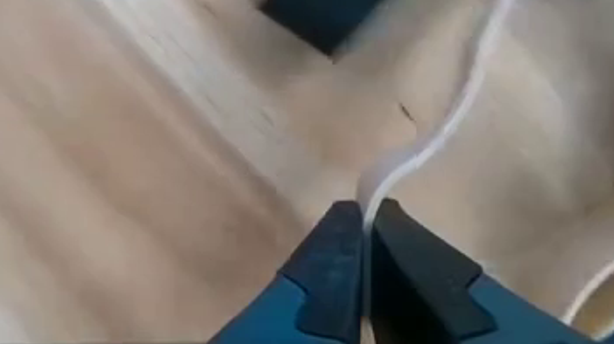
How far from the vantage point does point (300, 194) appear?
125mm

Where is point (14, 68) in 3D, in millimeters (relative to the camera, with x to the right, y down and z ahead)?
(-60, -21, 115)

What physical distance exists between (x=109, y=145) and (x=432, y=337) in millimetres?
82

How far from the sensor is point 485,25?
0.380 ft

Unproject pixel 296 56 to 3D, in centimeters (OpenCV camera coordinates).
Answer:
(-0.2, -2.4, 11.7)

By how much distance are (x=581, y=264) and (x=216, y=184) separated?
0.262 ft

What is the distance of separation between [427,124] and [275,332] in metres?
0.073

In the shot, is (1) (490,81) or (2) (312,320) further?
(1) (490,81)

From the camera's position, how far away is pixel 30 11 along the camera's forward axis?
112 mm

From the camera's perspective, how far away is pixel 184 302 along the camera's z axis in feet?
0.429

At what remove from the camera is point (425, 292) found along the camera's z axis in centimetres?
7.0

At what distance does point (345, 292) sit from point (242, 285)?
6.5 cm

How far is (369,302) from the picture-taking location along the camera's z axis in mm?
91

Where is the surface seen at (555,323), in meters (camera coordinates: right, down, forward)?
(0.028, 0.017, 0.064)

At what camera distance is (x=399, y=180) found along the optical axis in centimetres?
12.5

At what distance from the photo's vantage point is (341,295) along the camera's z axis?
6.8 cm

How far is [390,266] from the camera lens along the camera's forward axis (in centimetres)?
8.1

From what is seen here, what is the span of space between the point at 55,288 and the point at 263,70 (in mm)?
67

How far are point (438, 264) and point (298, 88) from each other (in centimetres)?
5.5

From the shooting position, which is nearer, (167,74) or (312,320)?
(312,320)

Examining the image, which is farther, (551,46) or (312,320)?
(551,46)
